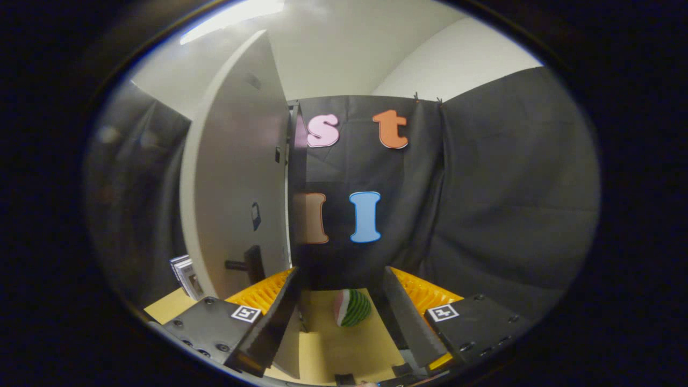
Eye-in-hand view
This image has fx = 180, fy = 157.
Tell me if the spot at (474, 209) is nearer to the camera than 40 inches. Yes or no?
Yes.
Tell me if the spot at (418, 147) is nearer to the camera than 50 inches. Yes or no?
Yes.
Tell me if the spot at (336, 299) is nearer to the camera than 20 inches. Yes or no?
No.
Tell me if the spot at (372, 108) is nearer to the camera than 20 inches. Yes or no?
No.
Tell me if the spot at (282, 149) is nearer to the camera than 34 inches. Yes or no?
Yes.
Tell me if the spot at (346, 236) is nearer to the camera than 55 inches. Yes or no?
Yes.
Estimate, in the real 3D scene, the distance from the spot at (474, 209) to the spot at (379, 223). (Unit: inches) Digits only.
19.5
